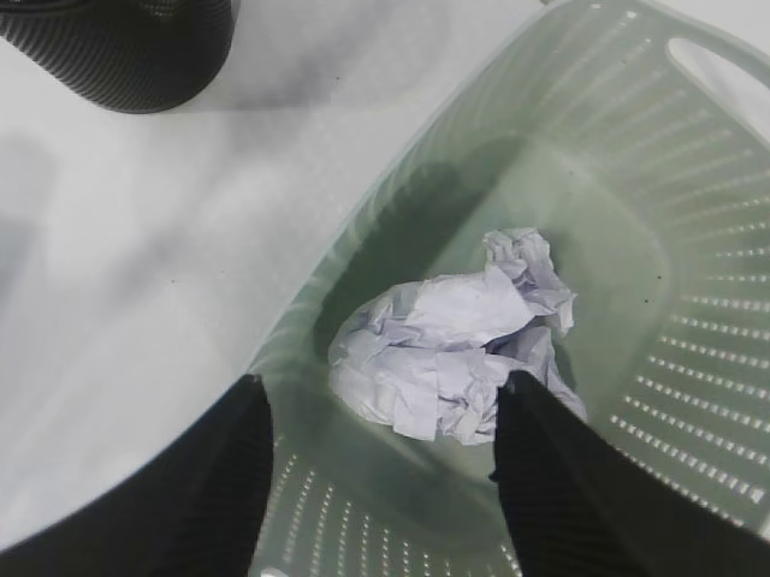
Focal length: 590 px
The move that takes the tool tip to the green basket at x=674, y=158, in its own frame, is 11.9 centimeters right, 1.5 centimeters up and 13.0 centimeters forward.
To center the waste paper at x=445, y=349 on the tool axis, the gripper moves 2.6 centimeters right and 4.8 centimeters down.
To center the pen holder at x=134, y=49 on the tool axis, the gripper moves 7.8 centimeters left and 5.7 centimeters up.
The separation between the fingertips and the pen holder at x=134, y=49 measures 14.5 centimeters.
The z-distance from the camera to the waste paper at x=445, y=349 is 22.3 centimeters.
